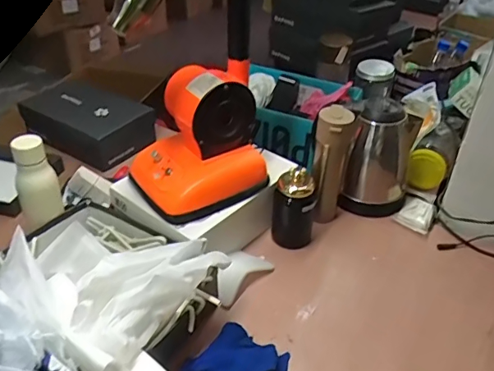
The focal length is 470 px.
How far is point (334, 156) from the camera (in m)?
0.868
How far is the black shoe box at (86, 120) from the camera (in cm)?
116.2
